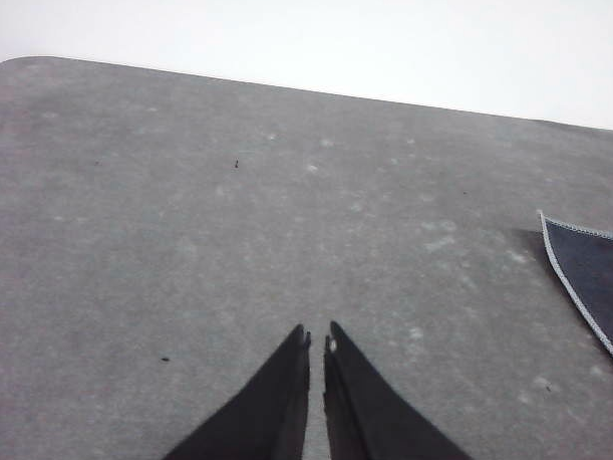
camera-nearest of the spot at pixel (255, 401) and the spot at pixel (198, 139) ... the spot at pixel (255, 401)
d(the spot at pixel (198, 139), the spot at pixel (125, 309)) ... 26.6 centimetres
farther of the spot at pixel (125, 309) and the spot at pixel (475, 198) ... the spot at pixel (475, 198)
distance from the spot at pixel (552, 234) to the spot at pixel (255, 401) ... 38.5 centimetres
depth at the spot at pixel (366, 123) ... 62.3 centimetres
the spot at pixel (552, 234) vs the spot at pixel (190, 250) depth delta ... 6.0 centimetres
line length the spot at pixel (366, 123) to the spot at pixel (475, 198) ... 21.3 centimetres
